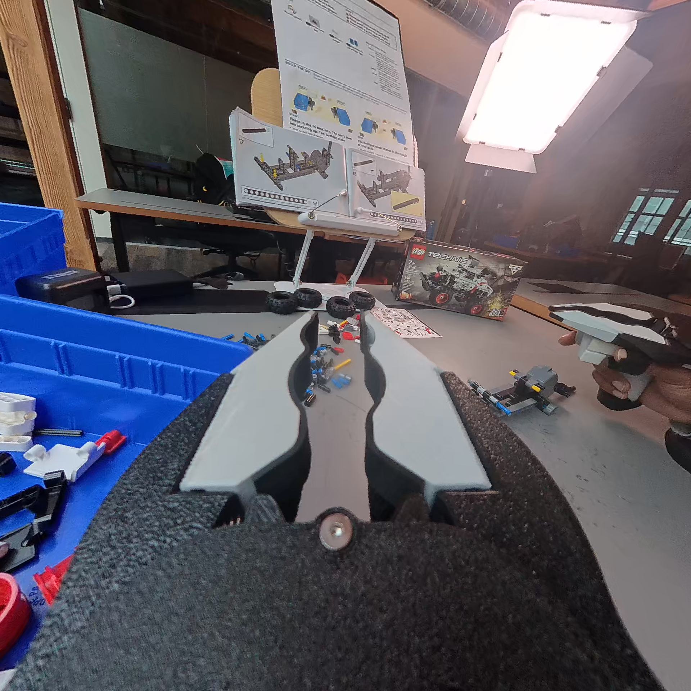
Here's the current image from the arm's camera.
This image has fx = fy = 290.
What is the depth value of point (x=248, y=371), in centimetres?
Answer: About 9.6cm from the camera.
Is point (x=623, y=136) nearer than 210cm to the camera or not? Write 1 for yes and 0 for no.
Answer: 0
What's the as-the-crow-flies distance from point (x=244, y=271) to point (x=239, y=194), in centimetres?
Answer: Approximately 229.4cm.
